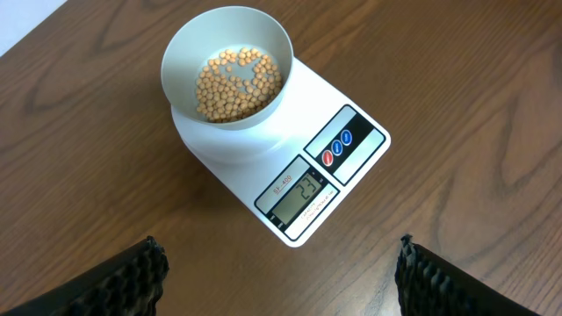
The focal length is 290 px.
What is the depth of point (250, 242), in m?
0.291
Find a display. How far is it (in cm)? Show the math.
Position in the image: (305, 190)
Edge pixels: (278, 218), (315, 179)
Span in pixels = √((315 - 278)² + (218 - 179)²) = 54 px
Actual span ≈ 5.2 cm
Distance from the camera = focal length · actual span / span in pixels = 290 · 5.2 / 54 = 27.9 cm
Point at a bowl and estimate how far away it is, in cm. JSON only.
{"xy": [231, 27], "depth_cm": 28.2}
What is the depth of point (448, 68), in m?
0.319
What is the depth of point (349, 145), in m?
0.289
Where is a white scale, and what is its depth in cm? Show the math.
Position in the image: (291, 162)
Edge pixels: (227, 187), (324, 80)
Span in pixels = √((324 - 227)² + (187 - 80)²) = 144 px
Actual span ≈ 15.1 cm
Distance from the camera = focal length · actual span / span in pixels = 290 · 15.1 / 144 = 30.4 cm
